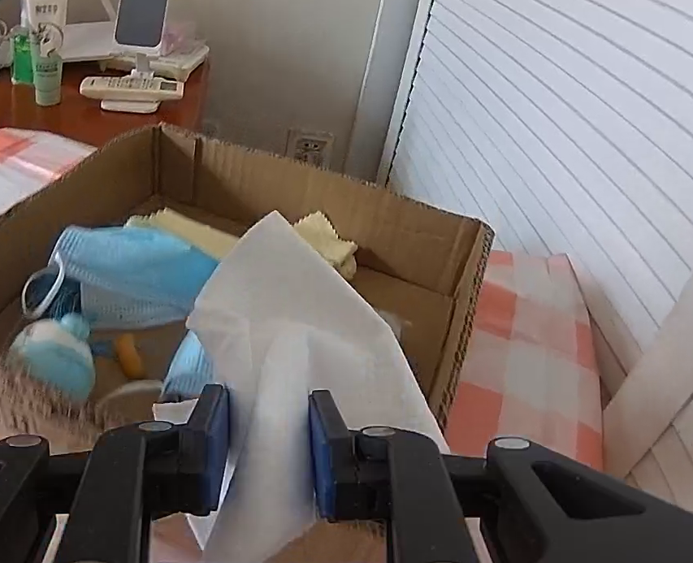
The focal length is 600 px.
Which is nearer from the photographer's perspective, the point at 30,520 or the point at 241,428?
the point at 30,520

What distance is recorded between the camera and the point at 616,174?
458 millimetres

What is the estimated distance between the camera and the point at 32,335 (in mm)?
257

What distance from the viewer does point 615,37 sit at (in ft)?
1.478

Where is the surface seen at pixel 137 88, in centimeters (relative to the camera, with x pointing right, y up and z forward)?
(-26.3, 24.8, 71.5)

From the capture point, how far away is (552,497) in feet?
0.246

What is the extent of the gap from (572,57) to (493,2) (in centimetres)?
21.3

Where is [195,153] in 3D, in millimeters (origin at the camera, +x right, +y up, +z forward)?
(-109, 93, 423)

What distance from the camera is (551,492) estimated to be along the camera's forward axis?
82 mm

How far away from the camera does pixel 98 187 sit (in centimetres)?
37.7

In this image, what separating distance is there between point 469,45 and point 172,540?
2.339 feet

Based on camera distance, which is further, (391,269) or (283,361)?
(391,269)

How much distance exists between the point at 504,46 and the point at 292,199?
39.0cm

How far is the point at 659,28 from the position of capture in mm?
395

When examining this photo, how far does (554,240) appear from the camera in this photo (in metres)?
0.549

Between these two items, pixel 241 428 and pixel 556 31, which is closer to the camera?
pixel 241 428

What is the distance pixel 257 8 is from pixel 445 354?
80.3 centimetres

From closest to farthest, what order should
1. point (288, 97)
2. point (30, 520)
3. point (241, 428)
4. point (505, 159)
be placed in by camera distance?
point (30, 520), point (241, 428), point (505, 159), point (288, 97)

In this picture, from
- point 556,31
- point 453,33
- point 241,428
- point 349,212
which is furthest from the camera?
point 453,33

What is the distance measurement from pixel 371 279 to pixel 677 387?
0.722 ft

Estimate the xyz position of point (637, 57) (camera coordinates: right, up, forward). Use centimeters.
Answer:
(24.1, 17.6, 42.6)

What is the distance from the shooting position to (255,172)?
0.420 m

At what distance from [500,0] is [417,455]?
701mm
